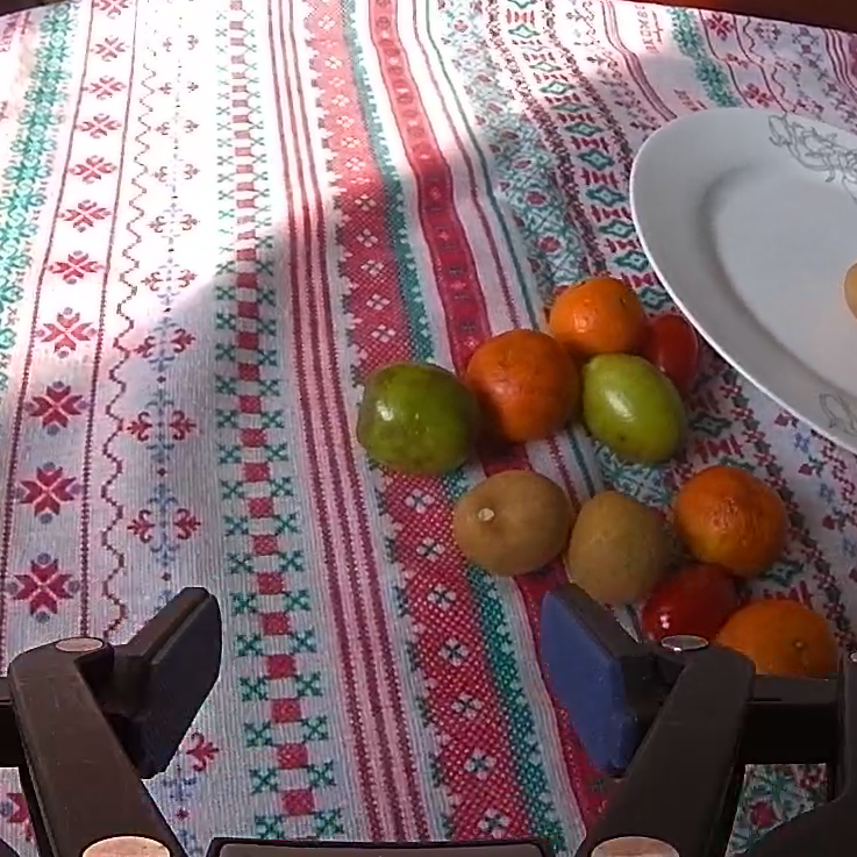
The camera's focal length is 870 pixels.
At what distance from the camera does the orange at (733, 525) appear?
207 mm
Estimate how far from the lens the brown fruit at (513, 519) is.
204 mm
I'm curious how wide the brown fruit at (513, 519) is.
28 mm
